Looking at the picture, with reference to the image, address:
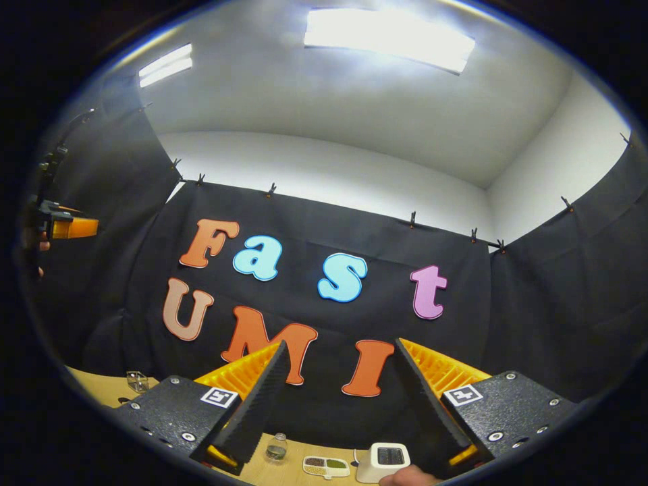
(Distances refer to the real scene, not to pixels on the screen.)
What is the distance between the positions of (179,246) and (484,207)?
277.5cm

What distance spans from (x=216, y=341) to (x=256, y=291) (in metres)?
0.29

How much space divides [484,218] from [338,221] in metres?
1.96

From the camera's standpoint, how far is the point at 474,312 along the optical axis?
679mm

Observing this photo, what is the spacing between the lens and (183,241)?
821mm

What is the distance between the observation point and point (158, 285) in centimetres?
72.8

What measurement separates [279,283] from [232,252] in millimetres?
247

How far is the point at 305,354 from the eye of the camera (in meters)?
0.65

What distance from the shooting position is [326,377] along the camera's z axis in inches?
24.27

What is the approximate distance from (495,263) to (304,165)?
176.3 centimetres

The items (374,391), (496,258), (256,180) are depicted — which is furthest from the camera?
(256,180)

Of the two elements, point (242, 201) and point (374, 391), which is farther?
point (242, 201)

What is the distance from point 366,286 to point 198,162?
206.6 centimetres

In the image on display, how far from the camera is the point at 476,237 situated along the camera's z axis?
888 mm

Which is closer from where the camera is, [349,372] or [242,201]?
[349,372]

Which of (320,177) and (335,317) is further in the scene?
(320,177)

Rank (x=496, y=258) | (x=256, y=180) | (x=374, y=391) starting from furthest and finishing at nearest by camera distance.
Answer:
1. (x=256, y=180)
2. (x=496, y=258)
3. (x=374, y=391)

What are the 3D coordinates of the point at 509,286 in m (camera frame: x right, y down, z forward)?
(0.819, 0.216, 0.680)

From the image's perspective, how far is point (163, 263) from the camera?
767 mm

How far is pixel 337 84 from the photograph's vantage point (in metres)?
1.48

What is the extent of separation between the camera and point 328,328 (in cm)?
69.3

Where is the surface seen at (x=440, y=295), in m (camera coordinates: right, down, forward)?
(0.449, 0.233, 0.726)

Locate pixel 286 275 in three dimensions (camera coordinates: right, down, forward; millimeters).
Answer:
(-141, 138, 792)
